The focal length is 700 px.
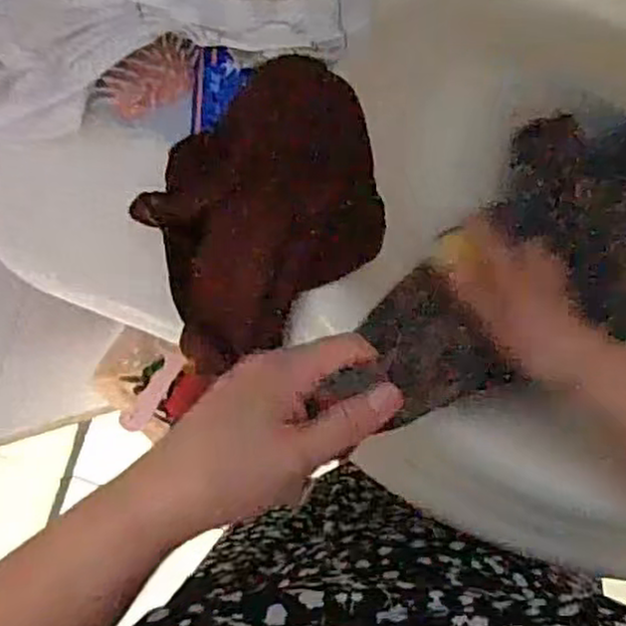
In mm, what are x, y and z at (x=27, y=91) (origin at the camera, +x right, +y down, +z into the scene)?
(-155, -123, 451)

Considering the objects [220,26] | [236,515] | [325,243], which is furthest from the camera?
[325,243]

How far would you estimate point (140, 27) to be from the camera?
404 millimetres

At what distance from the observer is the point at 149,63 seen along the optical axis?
444 mm

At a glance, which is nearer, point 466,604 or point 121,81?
point 466,604

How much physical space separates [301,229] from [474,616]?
0.247m

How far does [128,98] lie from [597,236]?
1.065 ft

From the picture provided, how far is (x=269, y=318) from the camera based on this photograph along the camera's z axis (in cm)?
44.0

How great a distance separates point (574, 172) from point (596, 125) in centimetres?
3.6

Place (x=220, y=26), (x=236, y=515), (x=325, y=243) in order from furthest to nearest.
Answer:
(x=325, y=243) > (x=220, y=26) > (x=236, y=515)

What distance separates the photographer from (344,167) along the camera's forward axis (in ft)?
1.427

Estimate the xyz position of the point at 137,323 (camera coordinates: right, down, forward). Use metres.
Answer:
(-0.110, 0.009, 0.496)

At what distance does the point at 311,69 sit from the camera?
16.88 inches

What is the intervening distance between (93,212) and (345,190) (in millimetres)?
160

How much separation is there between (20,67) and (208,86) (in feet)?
0.327

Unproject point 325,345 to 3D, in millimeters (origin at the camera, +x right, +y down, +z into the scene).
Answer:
(8, 16, 321)

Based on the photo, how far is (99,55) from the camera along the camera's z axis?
418 millimetres

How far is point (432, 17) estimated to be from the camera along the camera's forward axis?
530 mm

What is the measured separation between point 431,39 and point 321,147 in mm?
170

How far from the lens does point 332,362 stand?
32.0 cm

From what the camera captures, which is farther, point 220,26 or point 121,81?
point 121,81

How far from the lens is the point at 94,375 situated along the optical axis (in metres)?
0.852
